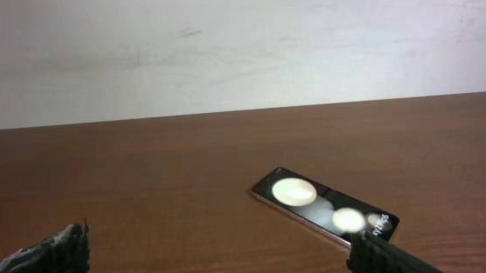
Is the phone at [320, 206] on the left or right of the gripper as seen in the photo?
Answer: The side of the gripper that the phone at [320, 206] is on is the right.
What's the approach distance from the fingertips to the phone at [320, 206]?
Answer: Measured along the approach axis, the fingertips are short of the phone at [320, 206] by 20.4 centimeters.
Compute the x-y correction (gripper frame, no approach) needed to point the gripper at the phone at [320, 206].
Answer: To line the gripper up with the phone at [320, 206] in its own frame, it should move 11.6 centimeters to the right and 14.5 centimeters down.
